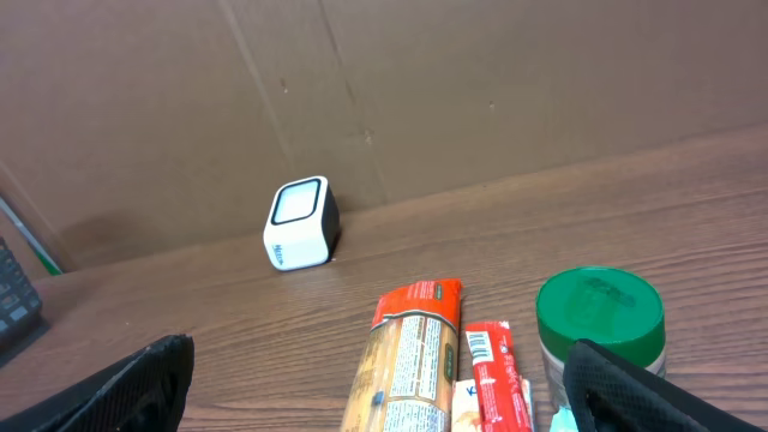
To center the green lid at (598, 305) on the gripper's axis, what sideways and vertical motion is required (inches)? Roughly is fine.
Right: 5 in, down: 3 in.
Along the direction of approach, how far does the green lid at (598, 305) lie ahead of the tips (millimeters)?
109 mm.
